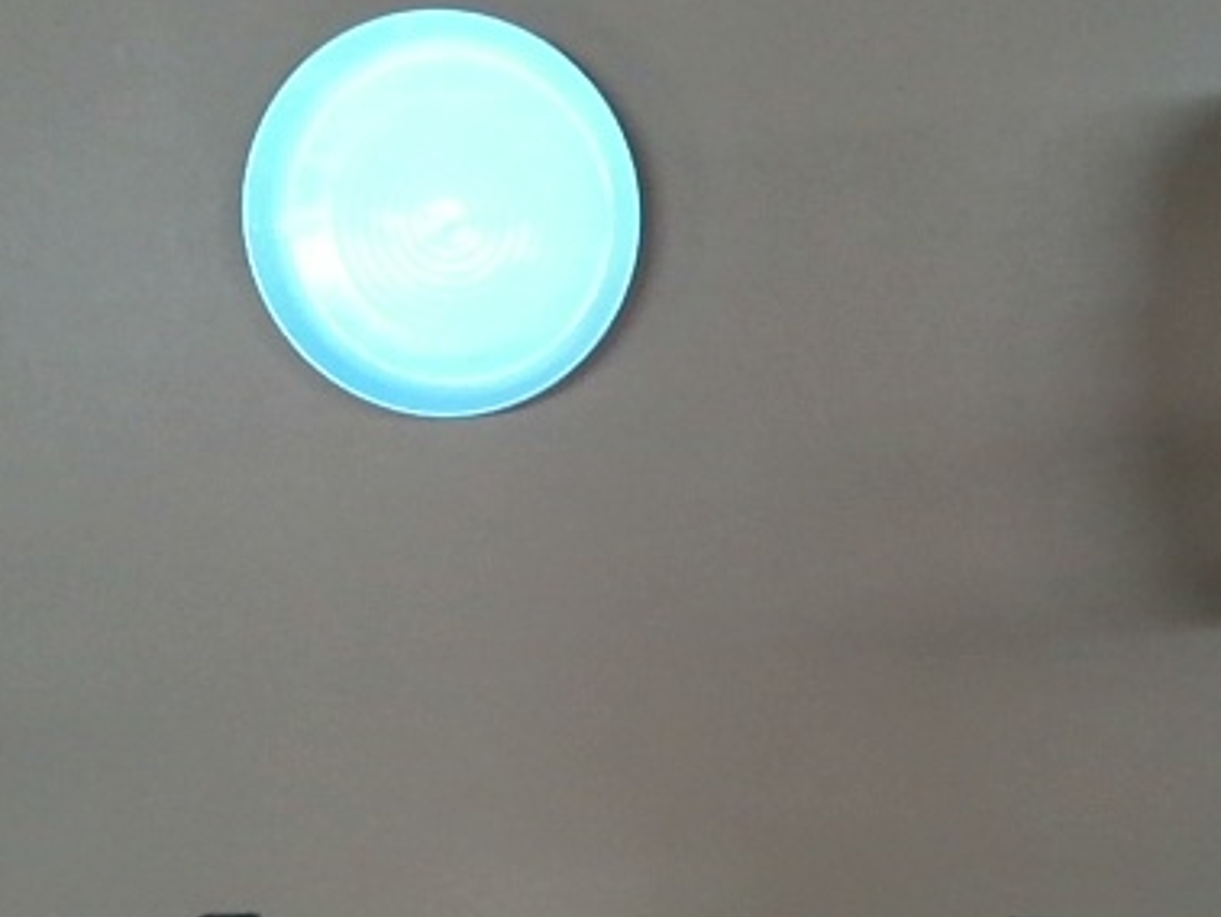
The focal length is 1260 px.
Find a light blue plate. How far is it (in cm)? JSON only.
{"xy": [437, 182], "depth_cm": 59.0}
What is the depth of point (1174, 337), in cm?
60.8
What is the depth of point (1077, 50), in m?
0.586
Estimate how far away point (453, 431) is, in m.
0.616
